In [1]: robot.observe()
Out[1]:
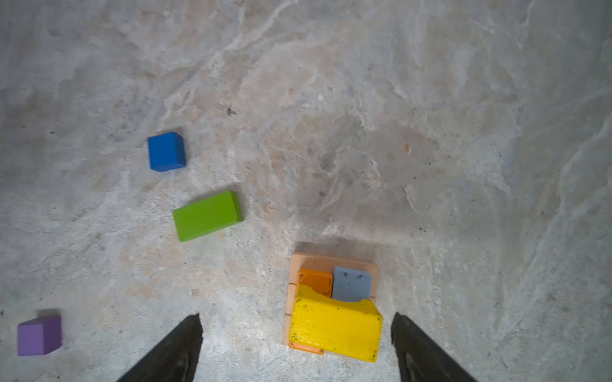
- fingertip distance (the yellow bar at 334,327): 6.0 cm.
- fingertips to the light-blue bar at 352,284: 8.8 cm.
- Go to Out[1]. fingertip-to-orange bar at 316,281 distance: 8.1 cm.
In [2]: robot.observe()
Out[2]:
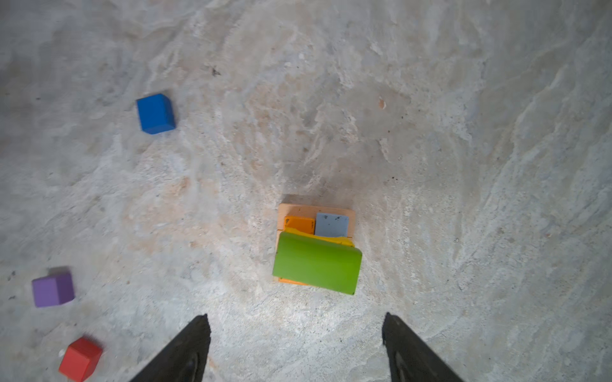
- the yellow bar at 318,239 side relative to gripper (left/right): Right.
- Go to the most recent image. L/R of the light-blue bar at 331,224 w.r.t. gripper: Right.
